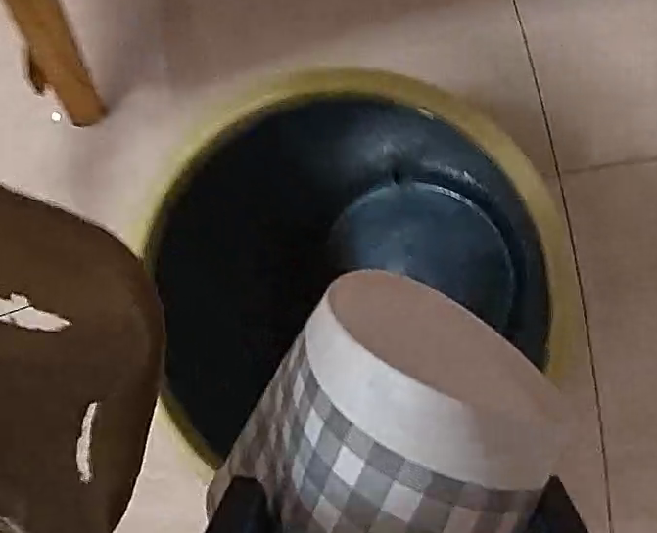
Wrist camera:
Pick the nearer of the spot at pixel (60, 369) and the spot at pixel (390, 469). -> The spot at pixel (390, 469).
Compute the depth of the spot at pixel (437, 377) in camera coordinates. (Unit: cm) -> 9 cm.
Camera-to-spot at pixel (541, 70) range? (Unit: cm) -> 47 cm.
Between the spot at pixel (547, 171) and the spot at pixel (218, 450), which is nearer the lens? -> The spot at pixel (218, 450).
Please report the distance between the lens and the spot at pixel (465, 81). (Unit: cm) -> 49 cm.
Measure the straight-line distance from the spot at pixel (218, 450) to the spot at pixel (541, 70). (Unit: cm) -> 39 cm.
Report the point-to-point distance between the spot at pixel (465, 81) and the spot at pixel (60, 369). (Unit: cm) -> 46 cm.
